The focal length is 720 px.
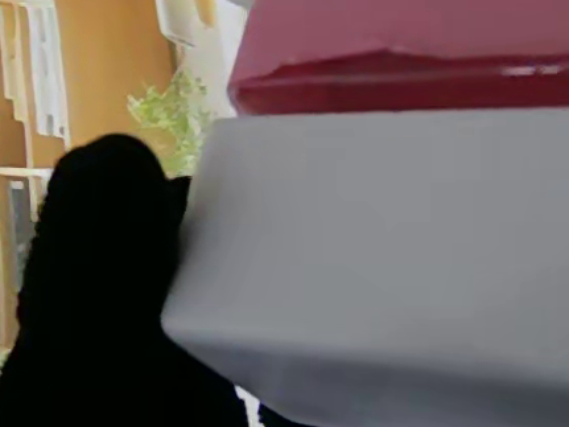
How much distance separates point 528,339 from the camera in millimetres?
65

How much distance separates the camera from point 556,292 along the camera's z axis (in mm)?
66

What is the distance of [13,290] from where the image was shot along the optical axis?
44.3 centimetres

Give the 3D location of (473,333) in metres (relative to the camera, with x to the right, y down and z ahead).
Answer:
(0.016, 0.011, 0.066)

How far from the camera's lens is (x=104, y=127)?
1.832 ft

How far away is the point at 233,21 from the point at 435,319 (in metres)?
0.775

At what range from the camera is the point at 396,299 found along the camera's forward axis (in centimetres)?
6.9

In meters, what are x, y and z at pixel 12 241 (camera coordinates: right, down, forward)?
(-0.178, 0.018, 0.448)

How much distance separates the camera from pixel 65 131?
512 mm

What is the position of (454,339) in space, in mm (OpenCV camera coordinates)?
(14, 11, 66)

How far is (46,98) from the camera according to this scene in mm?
500

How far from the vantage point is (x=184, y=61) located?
69.4 cm

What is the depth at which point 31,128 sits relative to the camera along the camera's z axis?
480 millimetres
